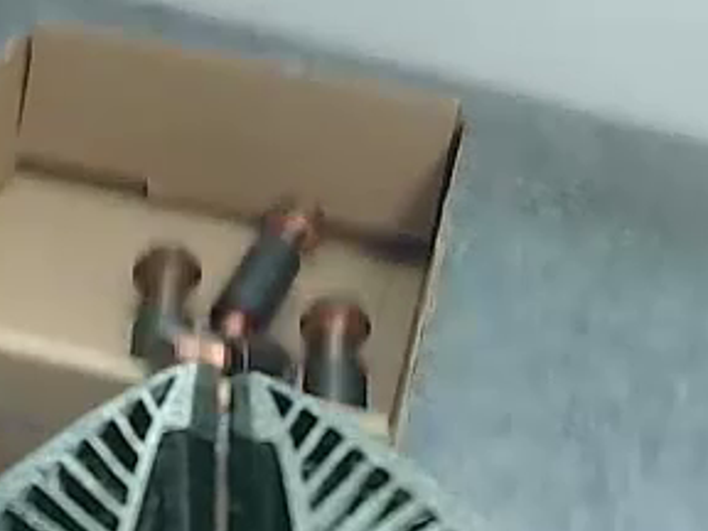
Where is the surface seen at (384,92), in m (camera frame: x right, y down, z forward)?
(0.010, -0.056, 0.357)

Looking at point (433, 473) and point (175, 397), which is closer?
point (175, 397)

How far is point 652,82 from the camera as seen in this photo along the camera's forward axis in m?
0.465

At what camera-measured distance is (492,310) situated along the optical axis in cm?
36.1

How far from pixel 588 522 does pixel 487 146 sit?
0.612ft

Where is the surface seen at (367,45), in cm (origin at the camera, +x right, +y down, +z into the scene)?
(0.6, -10.0, 49.7)

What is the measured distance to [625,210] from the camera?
0.419 meters

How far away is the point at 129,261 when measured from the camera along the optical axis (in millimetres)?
354

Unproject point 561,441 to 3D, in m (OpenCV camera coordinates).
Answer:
(0.058, 0.049, 0.319)

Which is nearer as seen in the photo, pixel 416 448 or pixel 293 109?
pixel 416 448

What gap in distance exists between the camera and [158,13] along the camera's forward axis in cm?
50.4

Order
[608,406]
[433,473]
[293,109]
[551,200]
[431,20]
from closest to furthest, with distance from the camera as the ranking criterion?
[433,473] → [608,406] → [293,109] → [551,200] → [431,20]

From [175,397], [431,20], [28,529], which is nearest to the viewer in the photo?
[28,529]

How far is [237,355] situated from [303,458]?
169 mm

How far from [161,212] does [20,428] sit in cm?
12.7

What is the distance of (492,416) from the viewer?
0.323m

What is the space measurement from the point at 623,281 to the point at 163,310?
160mm

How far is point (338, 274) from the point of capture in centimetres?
36.3

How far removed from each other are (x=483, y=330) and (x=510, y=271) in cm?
3.4

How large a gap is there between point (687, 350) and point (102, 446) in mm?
281

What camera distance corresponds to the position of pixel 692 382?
345 mm

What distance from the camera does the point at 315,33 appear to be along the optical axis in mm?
501
